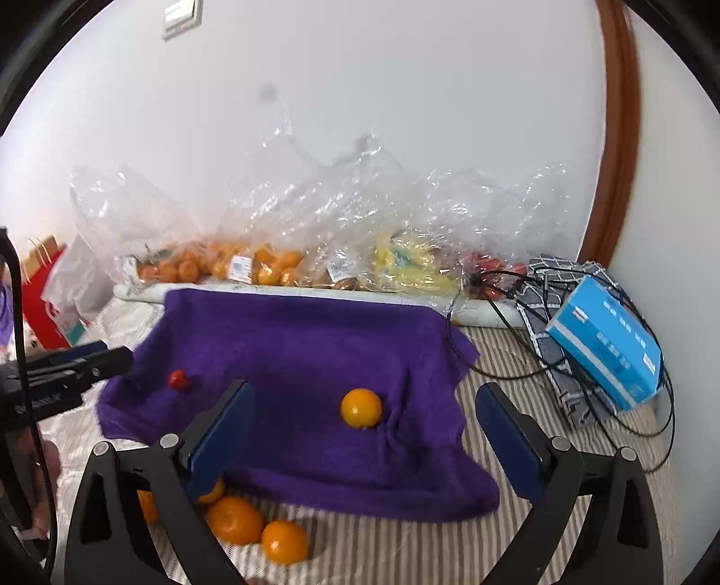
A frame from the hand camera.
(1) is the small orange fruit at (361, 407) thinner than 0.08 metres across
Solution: Yes.
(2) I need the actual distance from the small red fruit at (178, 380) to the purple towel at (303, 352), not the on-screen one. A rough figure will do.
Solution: 0.14 metres.
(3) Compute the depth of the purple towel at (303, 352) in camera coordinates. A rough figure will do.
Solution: 0.29 metres.
